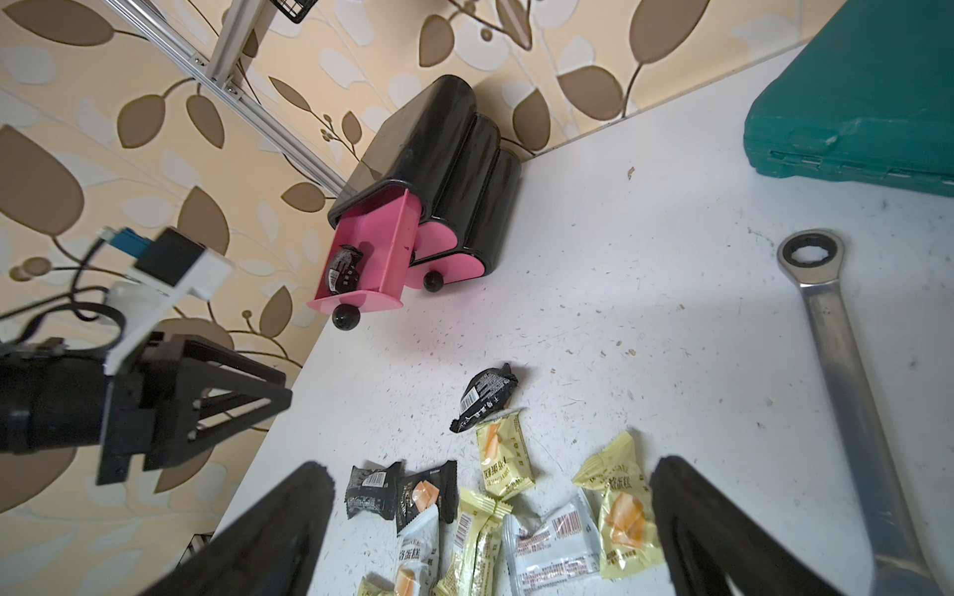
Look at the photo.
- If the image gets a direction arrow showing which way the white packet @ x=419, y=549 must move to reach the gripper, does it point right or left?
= right
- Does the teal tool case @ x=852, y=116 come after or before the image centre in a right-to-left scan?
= before
